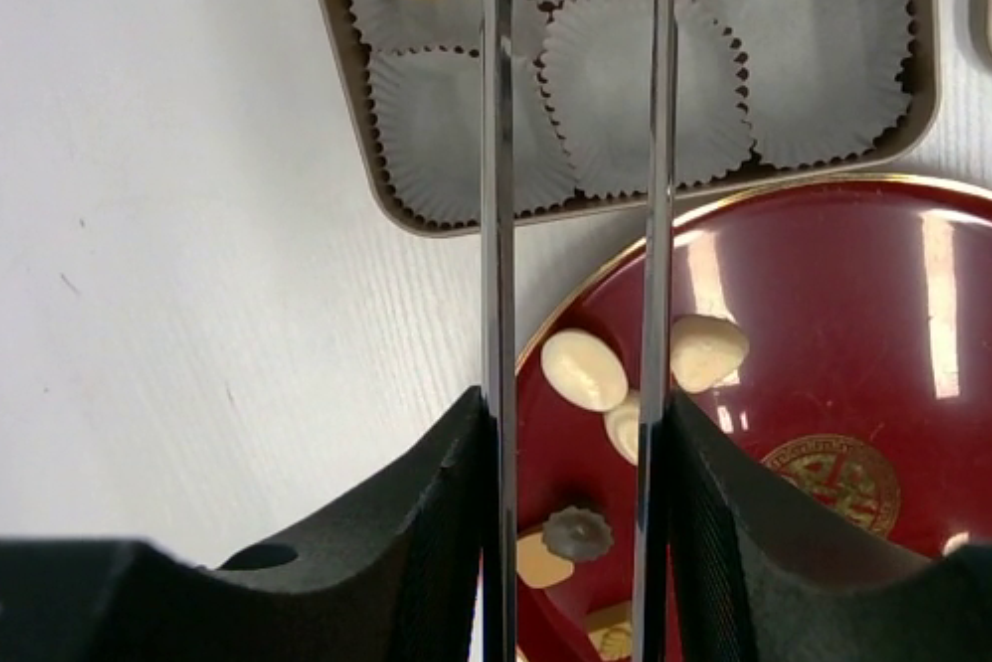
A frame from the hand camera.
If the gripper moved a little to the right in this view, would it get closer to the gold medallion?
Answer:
Yes
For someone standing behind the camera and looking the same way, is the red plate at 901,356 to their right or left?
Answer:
Right
